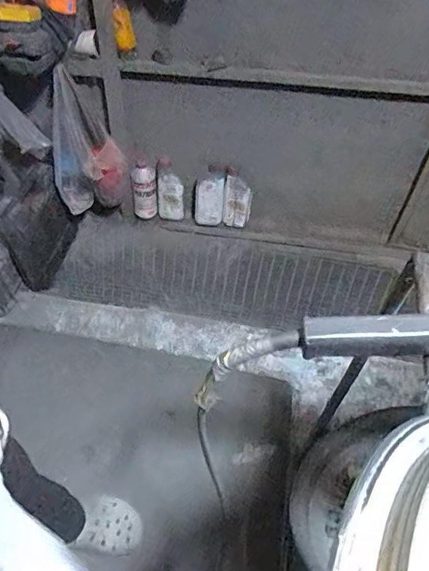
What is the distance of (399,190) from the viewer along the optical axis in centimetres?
147.4

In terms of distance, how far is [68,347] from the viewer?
1288mm

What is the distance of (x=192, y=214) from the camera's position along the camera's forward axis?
1512 millimetres

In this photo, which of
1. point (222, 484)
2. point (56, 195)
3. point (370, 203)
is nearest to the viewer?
point (222, 484)

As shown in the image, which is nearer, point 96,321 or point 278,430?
point 278,430

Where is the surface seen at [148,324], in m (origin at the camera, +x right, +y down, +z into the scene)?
(-0.198, 0.114, 1.343)

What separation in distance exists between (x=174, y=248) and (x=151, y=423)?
578mm

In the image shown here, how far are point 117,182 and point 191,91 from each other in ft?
1.10

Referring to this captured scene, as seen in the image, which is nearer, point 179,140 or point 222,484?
point 222,484

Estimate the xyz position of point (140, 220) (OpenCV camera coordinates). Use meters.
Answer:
(-0.258, -0.226, 1.534)

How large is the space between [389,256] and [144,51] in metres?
1.00

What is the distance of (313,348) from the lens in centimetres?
46.9

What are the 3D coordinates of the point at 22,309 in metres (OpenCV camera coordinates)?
(-0.579, 0.073, 1.329)

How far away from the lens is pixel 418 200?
4.877 ft

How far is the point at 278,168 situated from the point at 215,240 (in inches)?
12.26

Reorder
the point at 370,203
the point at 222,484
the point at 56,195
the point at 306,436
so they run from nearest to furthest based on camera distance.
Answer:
the point at 222,484, the point at 306,436, the point at 56,195, the point at 370,203

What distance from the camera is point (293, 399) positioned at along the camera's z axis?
1.22 metres

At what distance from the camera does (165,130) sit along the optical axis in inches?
51.83

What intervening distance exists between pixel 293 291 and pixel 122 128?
2.363ft

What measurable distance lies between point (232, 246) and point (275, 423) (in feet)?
1.94

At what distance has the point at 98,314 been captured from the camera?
1.33 metres

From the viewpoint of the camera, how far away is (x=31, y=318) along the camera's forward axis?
52.04 inches

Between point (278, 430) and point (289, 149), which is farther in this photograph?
point (289, 149)
